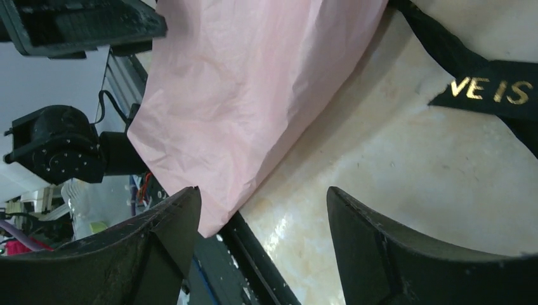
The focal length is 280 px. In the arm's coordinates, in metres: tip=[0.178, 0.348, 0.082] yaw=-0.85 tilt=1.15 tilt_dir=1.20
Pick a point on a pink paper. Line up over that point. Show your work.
Pink paper: at (256, 57)
Where the gripper would land: (331, 188)
Gap right in the picture ≈ -0.020 m
Gap up in the picture ≈ 0.085 m
Picture right, in the arm's axes = (cos(yaw), sin(yaw)) = (cos(-0.85), sin(-0.85)) = (0.660, -0.751)
Picture up, in the arm's axes = (-sin(yaw), cos(yaw)) = (0.751, 0.660)
Move = gap right × picture right + gap up × picture up = -0.020 × (0.660, -0.751) + 0.085 × (0.751, 0.660) = (0.051, 0.071) m
Goal = tip + move = (0.178, 0.348) + (0.051, 0.071) = (0.229, 0.419) m
Length of the move = √(0.051² + 0.071²) = 0.087 m
Lined up already (within 0.02 m)? 0.087 ≥ 0.02, so no
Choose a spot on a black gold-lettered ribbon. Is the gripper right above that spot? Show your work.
Black gold-lettered ribbon: at (493, 86)
Where the gripper would land: (331, 188)
Gap right in the picture ≈ 0.095 m
Gap up in the picture ≈ 0.052 m
Picture right, in the arm's axes = (cos(yaw), sin(yaw)) = (cos(-0.85), sin(-0.85)) = (0.660, -0.751)
Picture up, in the arm's axes = (-sin(yaw), cos(yaw)) = (0.751, 0.660)
Move = gap right × picture right + gap up × picture up = 0.095 × (0.660, -0.751) + 0.052 × (0.751, 0.660) = (0.102, -0.037) m
Goal = tip + move = (0.178, 0.348) + (0.102, -0.037) = (0.280, 0.311) m
Length of the move = √(0.102² + (-0.037)²) = 0.109 m
Lined up (within 0.02 m)? 0.109 ≥ 0.02, so no
